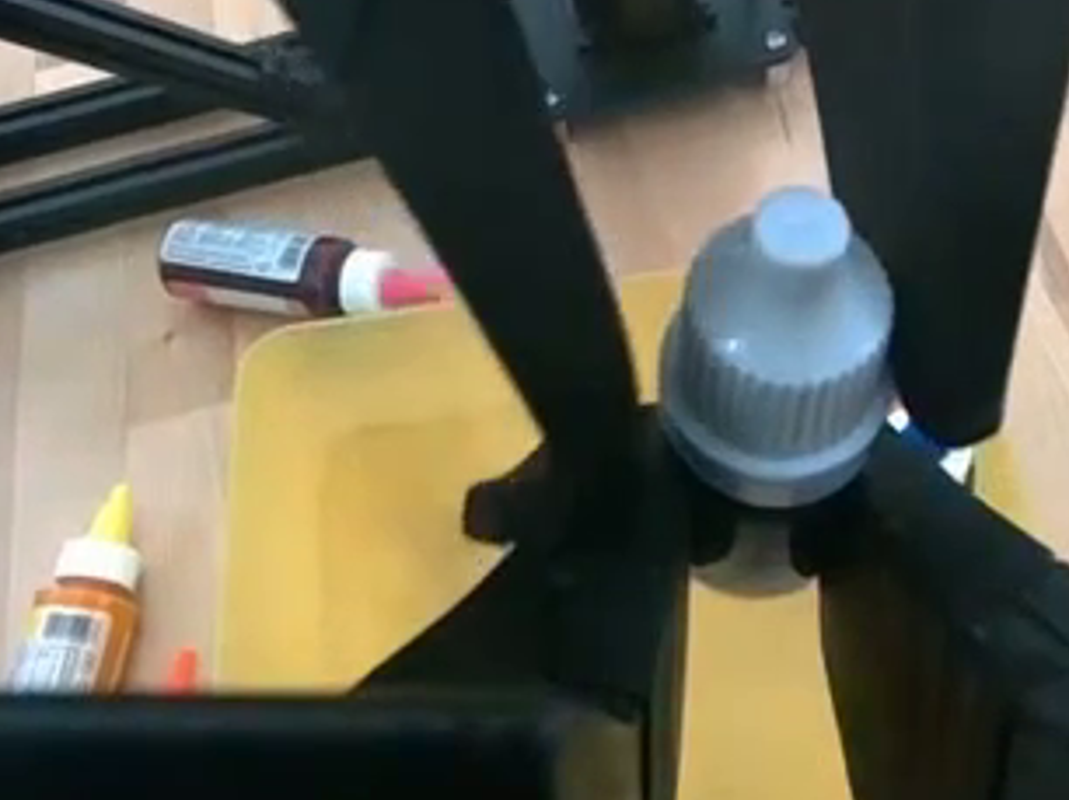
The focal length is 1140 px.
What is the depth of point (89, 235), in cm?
52.1
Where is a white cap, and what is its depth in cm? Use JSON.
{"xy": [777, 337], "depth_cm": 8.0}
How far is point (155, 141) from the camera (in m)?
0.536
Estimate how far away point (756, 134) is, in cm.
51.3
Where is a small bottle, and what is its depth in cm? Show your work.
Position in the image: (71, 662)
Edge pixels: (54, 583), (137, 609)
Apparent span = √((137 - 54)² + (609 - 583)²) = 87 px
Physical span ≈ 2.9 cm
Distance = focal length · physical span / apparent span = 1140 · 2.9 / 87 = 38.0 cm
